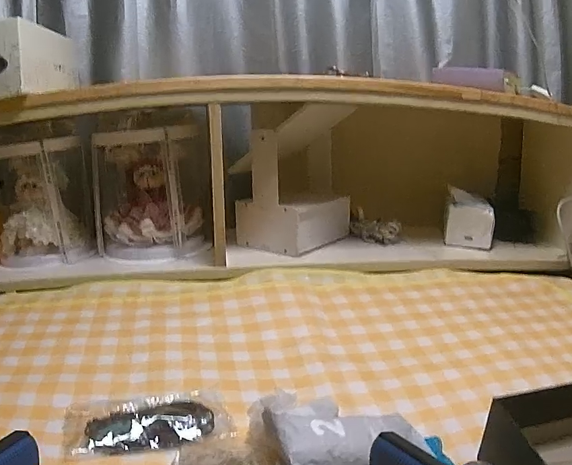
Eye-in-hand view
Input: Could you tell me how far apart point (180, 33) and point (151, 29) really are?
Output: 6.2 centimetres
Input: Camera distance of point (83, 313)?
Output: 64.0 centimetres
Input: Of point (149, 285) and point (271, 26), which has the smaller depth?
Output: point (149, 285)
